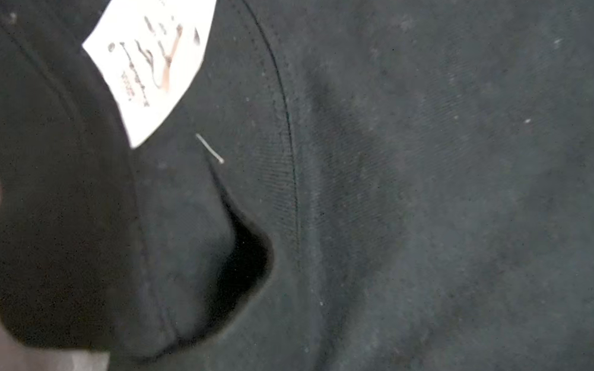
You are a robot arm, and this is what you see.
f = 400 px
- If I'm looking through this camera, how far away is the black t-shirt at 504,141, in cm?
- 11.2cm
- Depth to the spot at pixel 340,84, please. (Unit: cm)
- 10.6cm
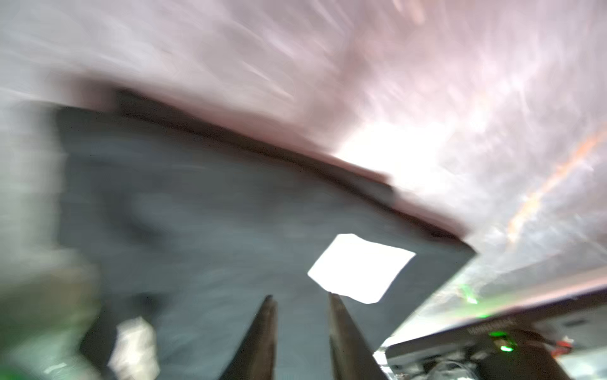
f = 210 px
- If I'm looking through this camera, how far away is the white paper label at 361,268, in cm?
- 15.6cm
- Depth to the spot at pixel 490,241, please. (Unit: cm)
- 15.0cm
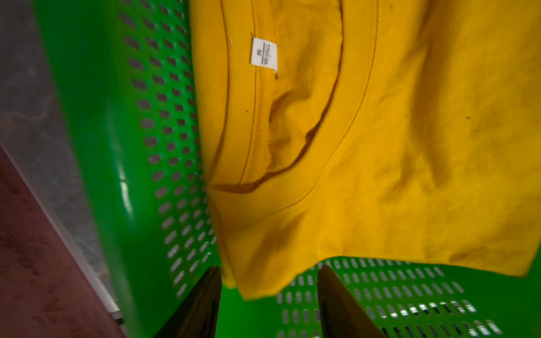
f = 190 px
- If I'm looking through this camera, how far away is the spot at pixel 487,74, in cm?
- 9.8cm
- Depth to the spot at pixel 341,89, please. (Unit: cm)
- 11.1cm
